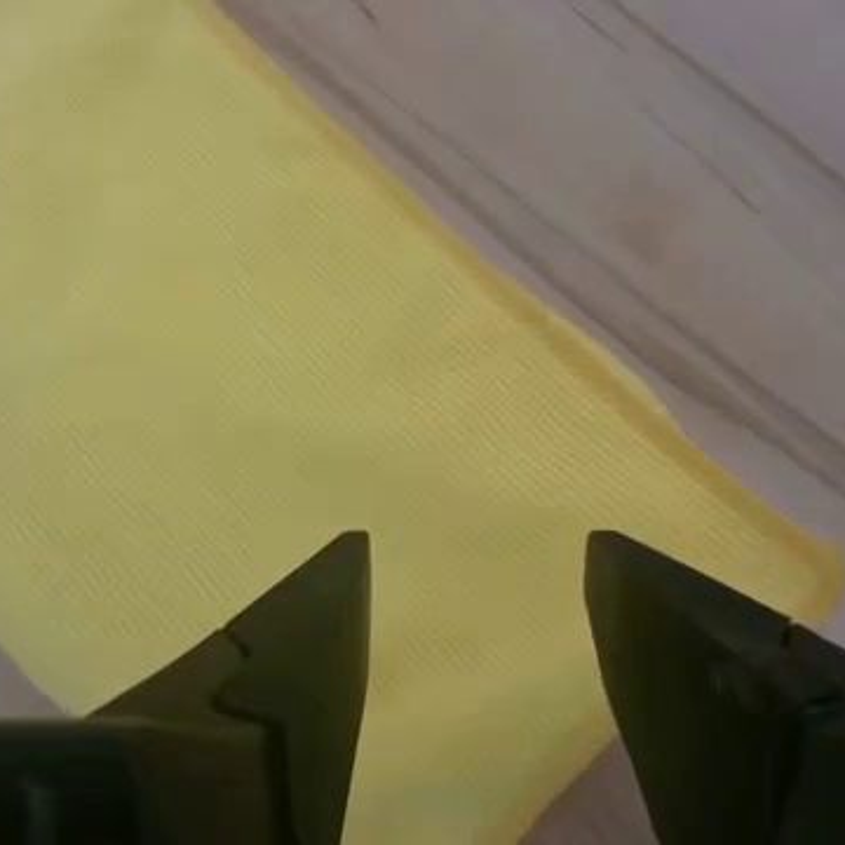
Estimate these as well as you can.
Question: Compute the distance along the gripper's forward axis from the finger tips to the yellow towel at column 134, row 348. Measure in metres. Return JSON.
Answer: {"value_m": 0.096}

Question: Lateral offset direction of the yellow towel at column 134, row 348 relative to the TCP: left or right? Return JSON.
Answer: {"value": "left"}

